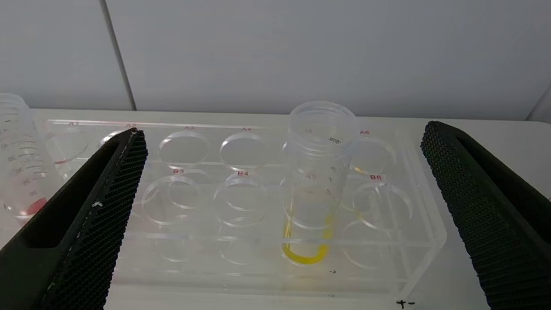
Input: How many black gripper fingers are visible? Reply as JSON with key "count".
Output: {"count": 2}
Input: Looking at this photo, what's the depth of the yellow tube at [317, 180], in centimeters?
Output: 16.7 cm.
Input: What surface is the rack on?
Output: The rack is on a plain white surface.
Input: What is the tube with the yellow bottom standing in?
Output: A clear plastic rack
